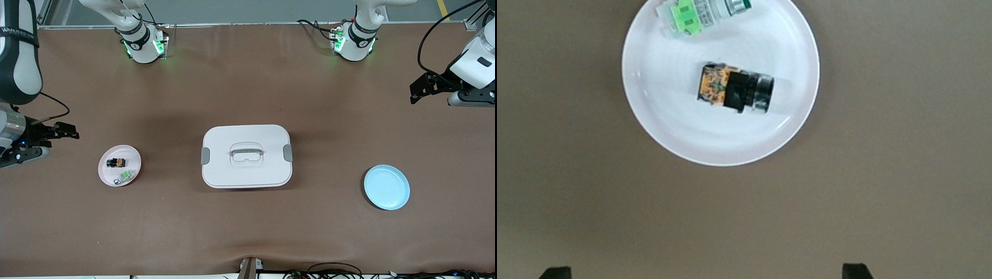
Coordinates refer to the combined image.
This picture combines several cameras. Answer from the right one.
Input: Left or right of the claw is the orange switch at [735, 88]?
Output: Right.
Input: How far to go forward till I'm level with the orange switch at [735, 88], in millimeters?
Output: Approx. 259 mm.
